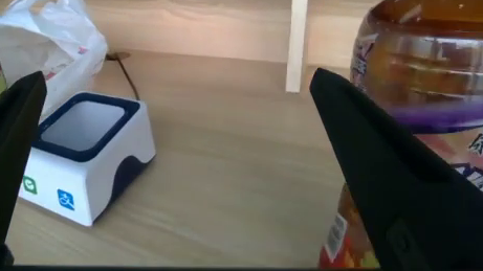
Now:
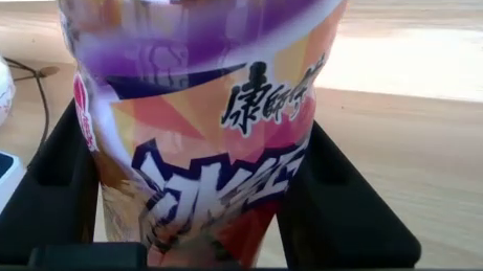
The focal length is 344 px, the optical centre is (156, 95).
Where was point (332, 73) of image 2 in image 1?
hidden
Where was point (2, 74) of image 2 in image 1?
[101, 42]
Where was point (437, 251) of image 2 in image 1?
out of view
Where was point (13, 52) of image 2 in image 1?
hidden
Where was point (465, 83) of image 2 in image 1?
out of view
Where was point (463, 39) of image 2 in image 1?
out of view
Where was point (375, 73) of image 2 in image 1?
hidden
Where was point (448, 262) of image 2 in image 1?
out of view
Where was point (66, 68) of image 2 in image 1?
[138, 53]
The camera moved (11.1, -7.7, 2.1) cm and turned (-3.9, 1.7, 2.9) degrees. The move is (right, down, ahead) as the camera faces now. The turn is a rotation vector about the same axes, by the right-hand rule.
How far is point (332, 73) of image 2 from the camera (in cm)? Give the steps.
Same point in image 1: hidden, so can't triangulate
Depth by eye ≈ 43.4 cm
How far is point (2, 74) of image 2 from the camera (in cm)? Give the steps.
Same point in image 1: (101, 42)
Lens distortion: small
With the camera's turn undone = (101, 42) rotated by (3.9, -1.7, -2.9) degrees = (86, 21)
Disparity in x = 86 − 2 = 84 px
Pixels from centre = 86 − 156 = -70 px
Depth = (focal length × move right − pixels from centre × move ahead) ÷ disparity = (344 × 11.1 − (-70) × 2.1) ÷ 84 = (3818.4 − (-147)) ÷ 84 = 3965.4 ÷ 84 = 47.2 cm
